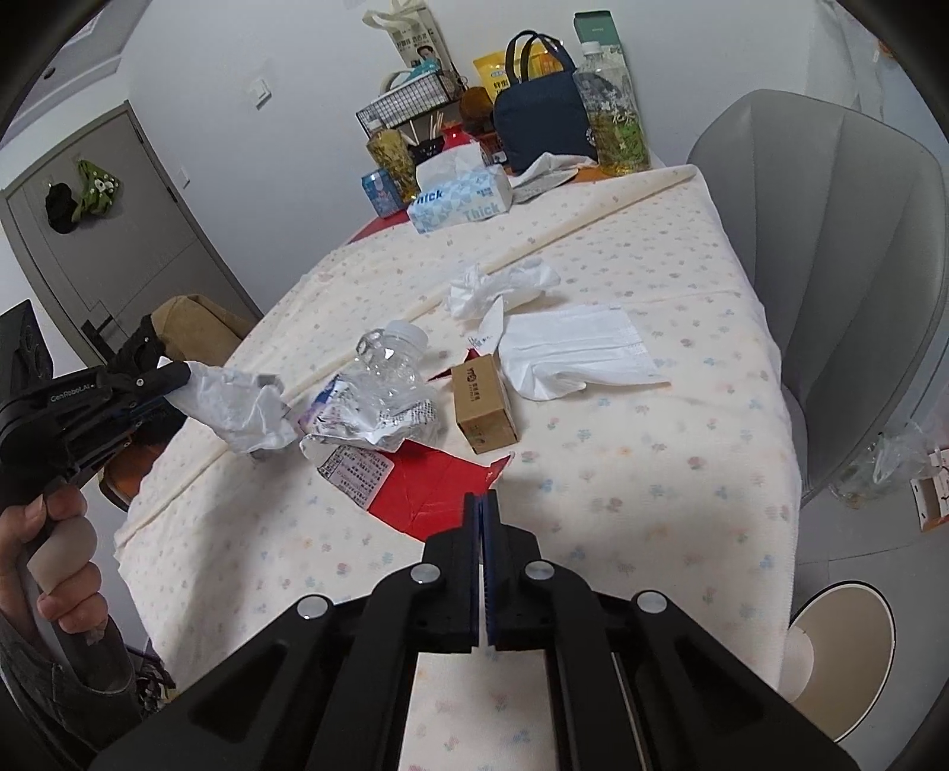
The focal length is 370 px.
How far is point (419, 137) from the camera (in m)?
0.717
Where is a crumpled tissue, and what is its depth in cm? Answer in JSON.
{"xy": [499, 284], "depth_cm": 25.0}
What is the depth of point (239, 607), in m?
0.189
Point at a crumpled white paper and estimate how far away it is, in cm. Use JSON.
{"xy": [237, 409], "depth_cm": 20.8}
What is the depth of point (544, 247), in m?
0.350
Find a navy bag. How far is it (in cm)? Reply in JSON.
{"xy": [540, 124], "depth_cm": 48.5}
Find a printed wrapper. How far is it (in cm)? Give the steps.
Location: (350, 469)
Edges: (395, 529), (408, 440)
Size in pixels = sqrt((408 - 395)^2 + (529 - 440)^2) = 90 px
True size: about 5.0 cm
Distance from the camera = focal length * true size / size in pixels = 370 * 5.0 / 90 = 20.6 cm
